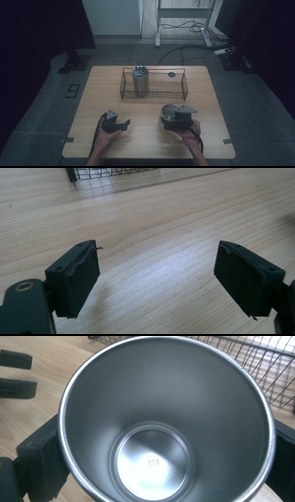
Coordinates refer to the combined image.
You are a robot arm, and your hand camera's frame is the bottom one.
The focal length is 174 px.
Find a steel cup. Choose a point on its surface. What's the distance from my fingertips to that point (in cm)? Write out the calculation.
Where the fingertips would meet: pixel (157, 415), depth ≈ 11.2 cm
Steel cup: pixel (166, 421), depth ≈ 11.2 cm
Forward = object depth - fingertip depth = 11.2 - 11.2 = 0.0 cm
Right of the fingertips ≈ 0.6 cm
Down from the fingertips ≈ 0.4 cm
Straight-line distance = √(forward² + right² + down²) = √(0.0² + 0.6² + 0.4²) = 0.7 cm
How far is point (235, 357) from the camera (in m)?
0.30
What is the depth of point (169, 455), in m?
0.11
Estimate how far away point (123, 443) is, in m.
0.11
